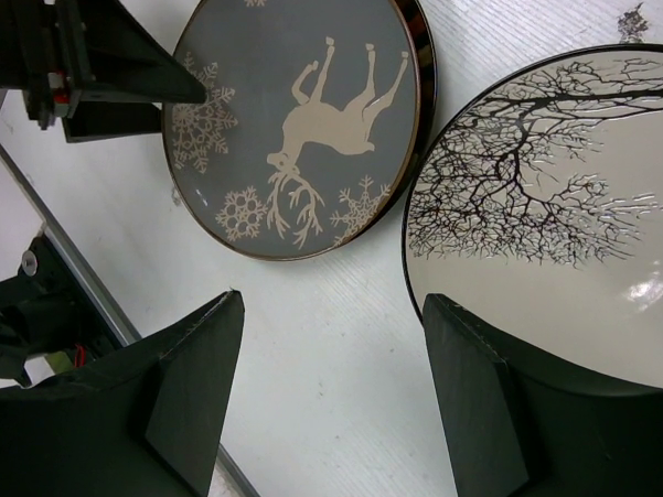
How far does point [291, 119] lie from the point of view of this shot? Answer: Approximately 0.313 meters.
Point [519, 388] and point [207, 88]: how much farther off is the second one? Answer: Approximately 0.267 meters.
So which is further, point [227, 3] or point [171, 291]? Answer: Point [171, 291].
Let me know the depth of point [94, 107]. Answer: Approximately 0.326 meters.
What's the z-distance of point [250, 128] from the camera? Answer: Approximately 0.328 meters.
